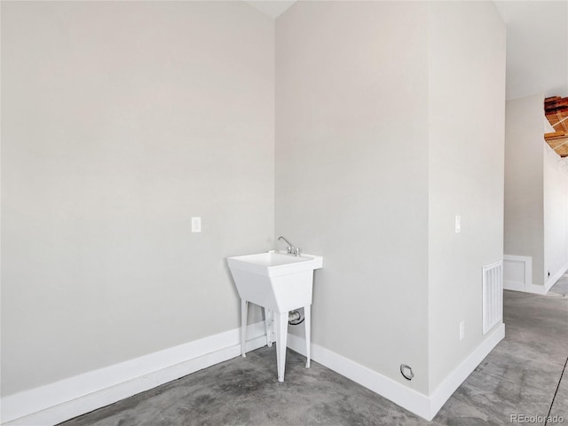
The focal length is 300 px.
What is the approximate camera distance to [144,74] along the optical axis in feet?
6.79

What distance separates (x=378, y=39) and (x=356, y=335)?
6.65 feet

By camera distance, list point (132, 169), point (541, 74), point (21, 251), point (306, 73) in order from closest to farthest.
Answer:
point (21, 251) → point (132, 169) → point (306, 73) → point (541, 74)

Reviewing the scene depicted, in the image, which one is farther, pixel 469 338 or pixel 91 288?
pixel 469 338

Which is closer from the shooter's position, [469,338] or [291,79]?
[469,338]

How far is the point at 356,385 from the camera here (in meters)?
2.06

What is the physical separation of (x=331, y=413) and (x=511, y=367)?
1534mm

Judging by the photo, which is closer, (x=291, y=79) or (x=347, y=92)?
(x=347, y=92)

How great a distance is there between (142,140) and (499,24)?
316 centimetres

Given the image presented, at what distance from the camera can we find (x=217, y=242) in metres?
2.44

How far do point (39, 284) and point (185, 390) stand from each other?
43.7 inches

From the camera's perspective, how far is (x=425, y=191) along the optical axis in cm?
175

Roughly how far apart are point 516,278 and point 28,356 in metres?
5.71

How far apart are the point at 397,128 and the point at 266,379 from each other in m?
1.93

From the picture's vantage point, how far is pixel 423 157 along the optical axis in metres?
1.76

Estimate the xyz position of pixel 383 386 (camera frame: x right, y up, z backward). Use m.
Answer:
(0.64, -1.11, -1.93)

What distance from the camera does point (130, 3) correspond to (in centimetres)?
200

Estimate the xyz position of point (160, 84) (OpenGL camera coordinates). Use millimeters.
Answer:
(-880, 912, -2139)

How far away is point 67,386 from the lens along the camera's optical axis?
5.78 feet

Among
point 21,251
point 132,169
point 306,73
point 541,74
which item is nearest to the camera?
point 21,251

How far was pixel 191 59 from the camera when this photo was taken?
90.1 inches

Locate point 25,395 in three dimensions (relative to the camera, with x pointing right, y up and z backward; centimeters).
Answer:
(-141, -99, -163)

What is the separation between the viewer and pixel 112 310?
194 cm
